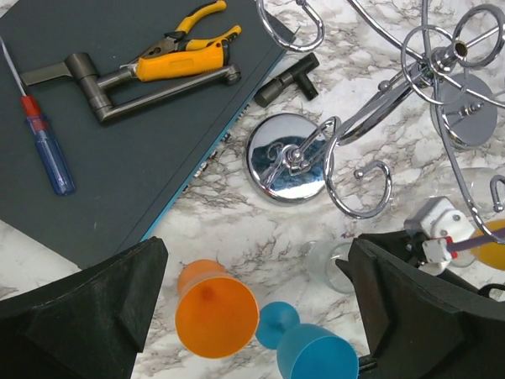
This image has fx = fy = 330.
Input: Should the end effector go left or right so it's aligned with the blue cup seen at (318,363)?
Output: right
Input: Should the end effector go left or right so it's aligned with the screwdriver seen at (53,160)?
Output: left
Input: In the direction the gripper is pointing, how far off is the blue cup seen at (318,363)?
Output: approximately 31 millimeters
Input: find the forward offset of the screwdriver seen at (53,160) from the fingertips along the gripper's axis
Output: approximately 209 millimeters
